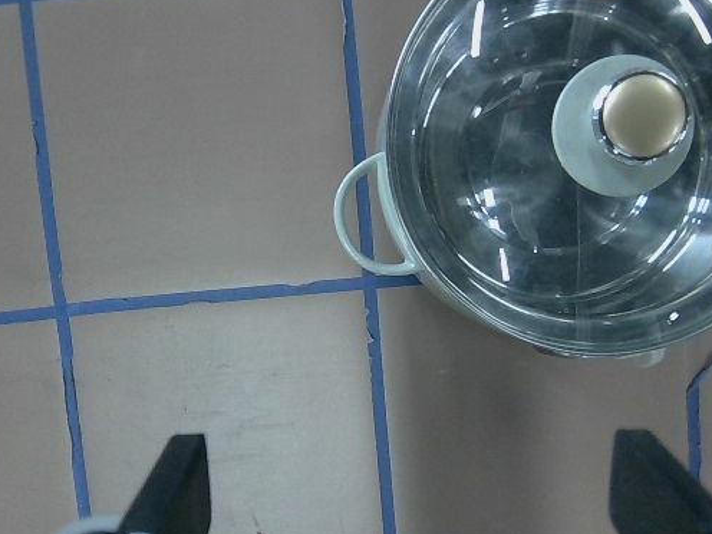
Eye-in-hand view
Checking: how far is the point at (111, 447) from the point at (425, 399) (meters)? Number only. 0.25
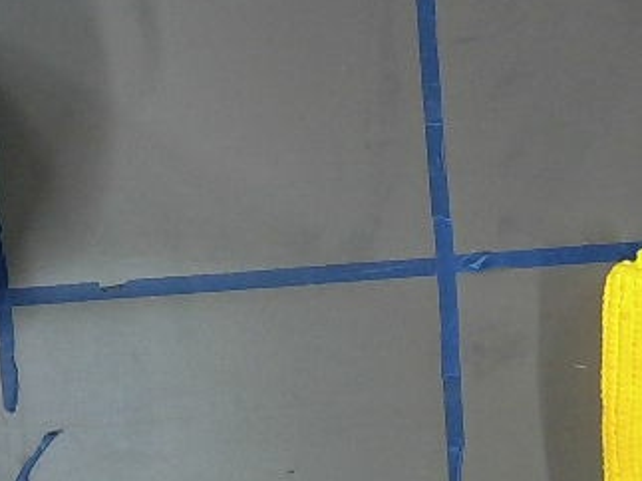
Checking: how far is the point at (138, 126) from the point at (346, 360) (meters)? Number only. 0.17
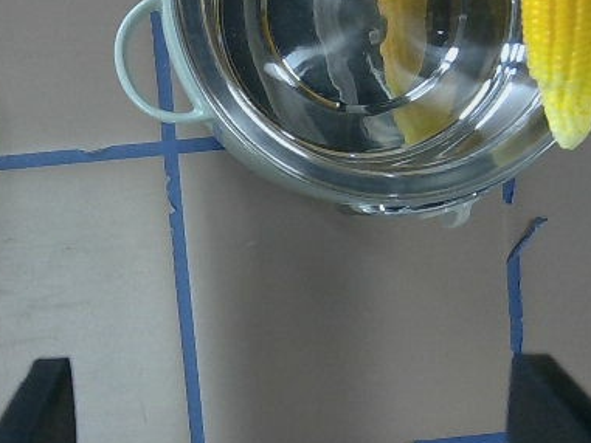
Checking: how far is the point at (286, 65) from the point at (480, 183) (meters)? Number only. 0.16
